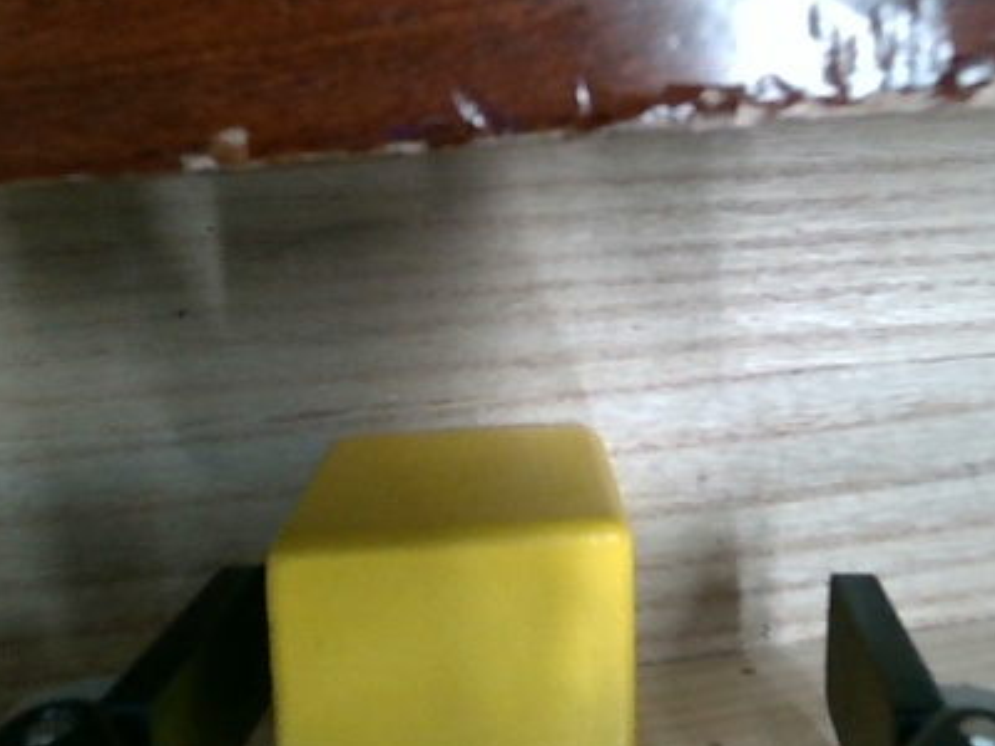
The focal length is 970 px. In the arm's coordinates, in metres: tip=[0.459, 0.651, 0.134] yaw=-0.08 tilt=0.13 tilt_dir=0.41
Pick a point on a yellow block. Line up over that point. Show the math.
Yellow block: at (453, 627)
Going straight down, the gripper lands at: (559, 597)
Error right in the image: about -0.016 m
Error up in the image: about 0.010 m (measured parallel to the ground, though from here the point appears below the landing spot)
Image right, in the arm's axes = (cos(yaw), sin(yaw)) = (cos(-0.08), sin(-0.08)) = (0.997, -0.080)
Image up, in the arm's axes = (-sin(yaw), cos(yaw)) = (0.080, 0.997)
Move = error right * image right + error up * image up = -0.016 * (0.997, -0.080) + 0.010 * (0.080, 0.997) = (-0.015, 0.011) m
Target = tip + move = (0.459, 0.651) + (-0.015, 0.011) = (0.444, 0.662) m
Length of the move = sqrt((-0.015)^2 + 0.011^2) = 0.019 m
Already lined up (within 0.02 m)? 0.019 < 0.02, so yes
